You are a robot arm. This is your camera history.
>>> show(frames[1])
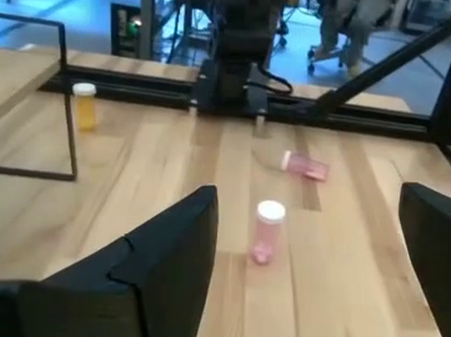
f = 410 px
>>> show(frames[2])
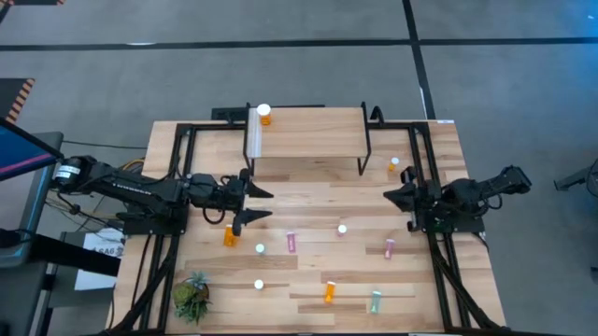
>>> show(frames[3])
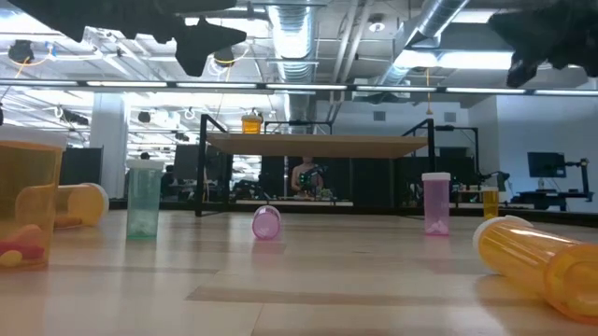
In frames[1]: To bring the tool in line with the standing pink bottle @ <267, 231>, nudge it left.
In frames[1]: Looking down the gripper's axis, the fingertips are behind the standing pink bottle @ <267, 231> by 23.0 centimeters.
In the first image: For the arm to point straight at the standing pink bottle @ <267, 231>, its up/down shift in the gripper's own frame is 16.2 centimeters down.
